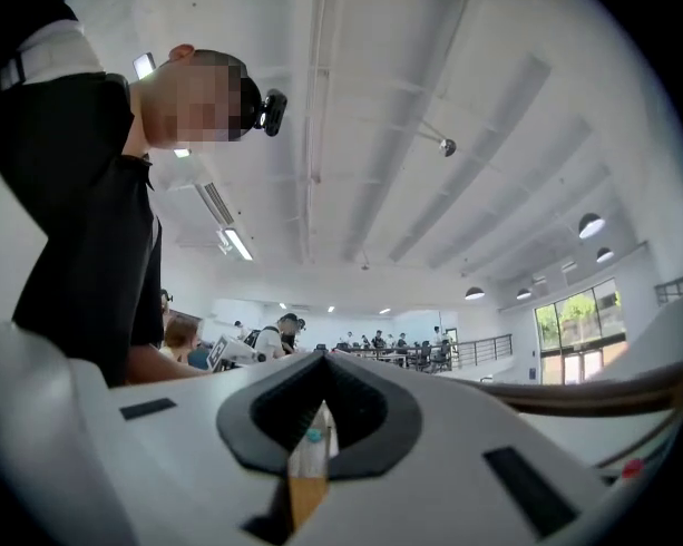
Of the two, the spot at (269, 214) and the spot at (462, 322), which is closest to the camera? spot at (269, 214)
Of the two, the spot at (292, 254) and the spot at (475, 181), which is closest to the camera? spot at (475, 181)
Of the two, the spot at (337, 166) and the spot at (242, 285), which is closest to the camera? spot at (337, 166)
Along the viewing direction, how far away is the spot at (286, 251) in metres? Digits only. 4.27
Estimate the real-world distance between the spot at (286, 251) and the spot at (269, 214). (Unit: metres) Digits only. 1.39
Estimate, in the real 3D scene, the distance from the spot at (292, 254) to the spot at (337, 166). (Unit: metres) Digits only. 2.72
